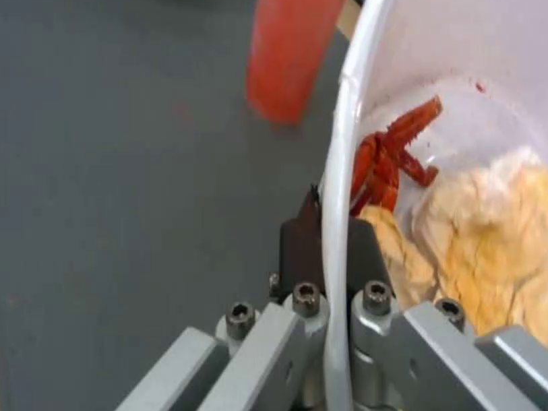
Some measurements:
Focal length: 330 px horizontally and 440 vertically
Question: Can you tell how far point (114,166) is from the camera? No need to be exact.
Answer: The camera is 0.22 m from point (114,166).

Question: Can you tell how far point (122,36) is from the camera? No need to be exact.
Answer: The camera is 0.30 m from point (122,36).

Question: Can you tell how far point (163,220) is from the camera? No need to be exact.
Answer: The camera is 0.21 m from point (163,220).

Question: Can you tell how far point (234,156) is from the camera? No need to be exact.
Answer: The camera is 0.26 m from point (234,156).

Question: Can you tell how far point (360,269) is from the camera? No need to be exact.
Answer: The camera is 0.11 m from point (360,269).

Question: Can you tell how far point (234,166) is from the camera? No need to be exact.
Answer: The camera is 0.25 m from point (234,166).

